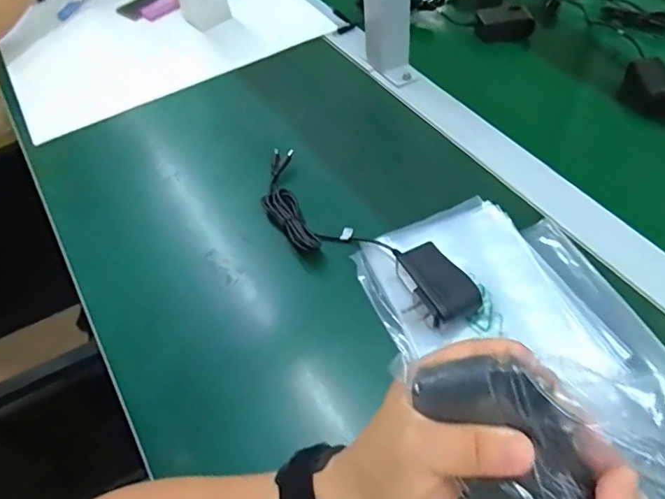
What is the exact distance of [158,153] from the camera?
668mm

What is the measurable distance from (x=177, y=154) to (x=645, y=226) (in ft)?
2.170

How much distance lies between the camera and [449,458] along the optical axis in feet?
0.730

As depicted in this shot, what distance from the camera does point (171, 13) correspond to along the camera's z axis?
77.4 centimetres

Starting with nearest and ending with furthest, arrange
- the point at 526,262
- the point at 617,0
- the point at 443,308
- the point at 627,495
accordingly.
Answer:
the point at 627,495 < the point at 443,308 < the point at 526,262 < the point at 617,0

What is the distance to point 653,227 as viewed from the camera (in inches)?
28.50

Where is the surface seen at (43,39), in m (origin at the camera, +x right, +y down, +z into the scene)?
(-0.416, -0.305, 0.772)

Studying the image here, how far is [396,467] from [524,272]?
26.8 centimetres

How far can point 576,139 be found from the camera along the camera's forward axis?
0.762 metres

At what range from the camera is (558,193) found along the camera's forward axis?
0.568 meters

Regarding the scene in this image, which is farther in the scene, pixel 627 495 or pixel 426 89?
pixel 426 89

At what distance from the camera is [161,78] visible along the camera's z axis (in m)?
0.885

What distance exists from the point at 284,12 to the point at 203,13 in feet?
0.618

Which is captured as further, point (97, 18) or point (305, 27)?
point (305, 27)

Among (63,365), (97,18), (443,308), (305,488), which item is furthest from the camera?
(97,18)

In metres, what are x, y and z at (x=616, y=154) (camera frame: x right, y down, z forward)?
(0.417, -0.140, 0.738)

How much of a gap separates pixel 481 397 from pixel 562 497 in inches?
2.05

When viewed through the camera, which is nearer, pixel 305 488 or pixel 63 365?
pixel 305 488

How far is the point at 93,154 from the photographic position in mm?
637

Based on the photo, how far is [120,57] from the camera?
2.772 feet

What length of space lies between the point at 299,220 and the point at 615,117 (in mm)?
517

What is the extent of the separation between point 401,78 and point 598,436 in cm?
50.8

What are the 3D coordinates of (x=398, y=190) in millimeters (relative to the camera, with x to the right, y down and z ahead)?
(98, -86, 746)
